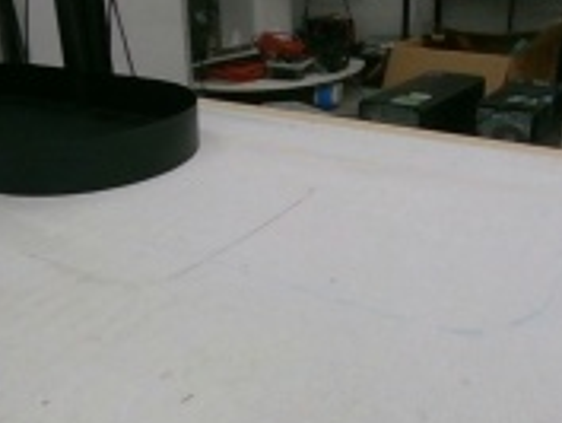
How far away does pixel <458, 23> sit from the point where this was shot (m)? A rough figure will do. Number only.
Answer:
3.40
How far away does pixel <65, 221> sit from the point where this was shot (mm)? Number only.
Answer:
339
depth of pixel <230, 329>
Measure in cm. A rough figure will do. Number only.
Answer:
25
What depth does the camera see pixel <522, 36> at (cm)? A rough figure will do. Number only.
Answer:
275
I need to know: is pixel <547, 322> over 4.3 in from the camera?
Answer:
yes
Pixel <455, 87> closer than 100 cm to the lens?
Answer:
no
